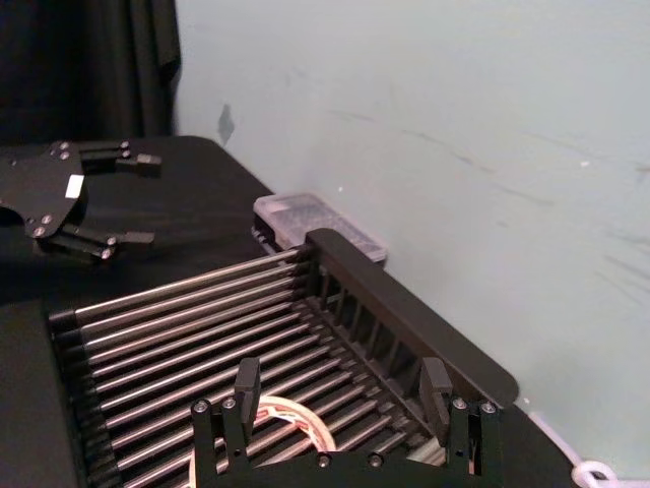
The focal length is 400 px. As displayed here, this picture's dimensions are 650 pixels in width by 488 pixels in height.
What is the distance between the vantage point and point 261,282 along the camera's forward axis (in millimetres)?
364

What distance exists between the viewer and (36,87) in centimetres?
73.9

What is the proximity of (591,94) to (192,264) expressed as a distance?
392 mm

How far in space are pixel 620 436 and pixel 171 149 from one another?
0.72 meters

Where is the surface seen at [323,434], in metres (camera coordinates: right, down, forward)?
(-0.003, 0.127, 0.274)

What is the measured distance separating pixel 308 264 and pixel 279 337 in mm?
71

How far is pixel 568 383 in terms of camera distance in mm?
303

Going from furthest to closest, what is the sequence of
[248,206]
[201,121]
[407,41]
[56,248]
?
1. [201,121]
2. [248,206]
3. [407,41]
4. [56,248]

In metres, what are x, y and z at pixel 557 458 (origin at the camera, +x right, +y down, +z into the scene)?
(0.179, 0.162, 0.308)

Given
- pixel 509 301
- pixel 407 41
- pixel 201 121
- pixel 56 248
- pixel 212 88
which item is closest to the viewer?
pixel 56 248

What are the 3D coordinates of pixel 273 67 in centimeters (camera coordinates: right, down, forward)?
(-7.5, -25.3, 55.4)

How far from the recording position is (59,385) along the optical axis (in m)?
0.21

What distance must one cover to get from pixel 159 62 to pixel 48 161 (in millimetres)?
636

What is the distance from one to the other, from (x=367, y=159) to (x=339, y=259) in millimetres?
150

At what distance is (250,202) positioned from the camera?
0.59m

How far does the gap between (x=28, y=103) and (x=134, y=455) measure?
30.19 inches

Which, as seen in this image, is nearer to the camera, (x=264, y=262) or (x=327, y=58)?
(x=264, y=262)

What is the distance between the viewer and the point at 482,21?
0.976 ft

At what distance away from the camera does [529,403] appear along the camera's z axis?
33.6 centimetres

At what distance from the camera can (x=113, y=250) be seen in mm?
270

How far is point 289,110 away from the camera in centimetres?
54.4

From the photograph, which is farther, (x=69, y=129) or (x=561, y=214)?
(x=69, y=129)

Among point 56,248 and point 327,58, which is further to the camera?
point 327,58
